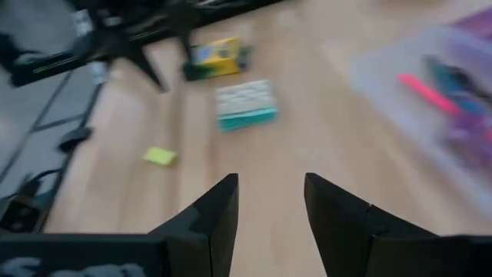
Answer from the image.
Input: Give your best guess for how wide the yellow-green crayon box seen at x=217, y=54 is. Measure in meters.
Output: 0.080
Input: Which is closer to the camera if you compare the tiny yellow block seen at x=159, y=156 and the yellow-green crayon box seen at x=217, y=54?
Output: tiny yellow block
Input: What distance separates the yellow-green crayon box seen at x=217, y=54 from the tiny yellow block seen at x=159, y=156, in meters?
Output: 0.196
